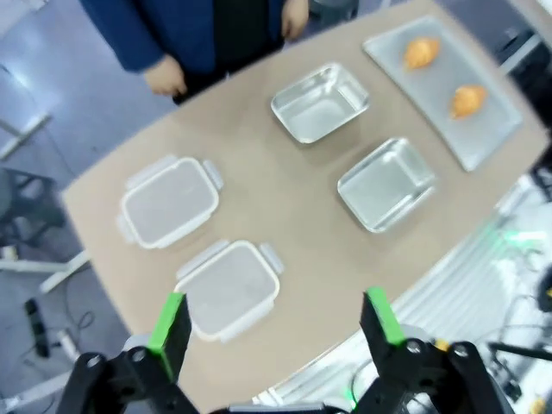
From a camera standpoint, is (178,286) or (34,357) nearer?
(178,286)

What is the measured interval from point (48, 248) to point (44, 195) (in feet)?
1.055

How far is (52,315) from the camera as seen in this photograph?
1404 millimetres

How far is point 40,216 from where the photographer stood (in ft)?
4.247

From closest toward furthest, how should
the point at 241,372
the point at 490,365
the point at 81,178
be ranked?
the point at 241,372
the point at 81,178
the point at 490,365

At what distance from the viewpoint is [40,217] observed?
4.286 ft

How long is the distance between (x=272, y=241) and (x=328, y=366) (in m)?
0.352

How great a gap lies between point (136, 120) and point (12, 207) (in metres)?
0.837

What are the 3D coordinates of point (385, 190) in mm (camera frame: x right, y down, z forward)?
(228, -44, 620)

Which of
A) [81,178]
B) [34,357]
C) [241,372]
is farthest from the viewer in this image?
[34,357]

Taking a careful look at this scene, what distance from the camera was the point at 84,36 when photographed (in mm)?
1719

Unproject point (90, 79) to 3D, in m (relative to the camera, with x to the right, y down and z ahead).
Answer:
(-1.197, -0.850, 1.644)

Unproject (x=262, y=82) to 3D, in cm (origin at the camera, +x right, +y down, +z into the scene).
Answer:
(-2.9, -28.9, 66.0)

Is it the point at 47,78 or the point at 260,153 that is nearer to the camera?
the point at 260,153

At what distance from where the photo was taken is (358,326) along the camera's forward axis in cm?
57.2

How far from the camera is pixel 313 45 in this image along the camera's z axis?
68.6 centimetres

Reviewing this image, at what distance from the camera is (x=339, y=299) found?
581mm

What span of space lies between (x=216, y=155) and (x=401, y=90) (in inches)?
18.10

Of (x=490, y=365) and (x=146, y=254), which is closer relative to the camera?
(x=146, y=254)

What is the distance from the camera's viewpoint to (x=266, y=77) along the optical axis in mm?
663

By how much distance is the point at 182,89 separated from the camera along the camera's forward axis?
727 millimetres

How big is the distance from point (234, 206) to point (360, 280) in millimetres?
286

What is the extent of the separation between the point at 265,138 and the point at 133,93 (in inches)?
55.07
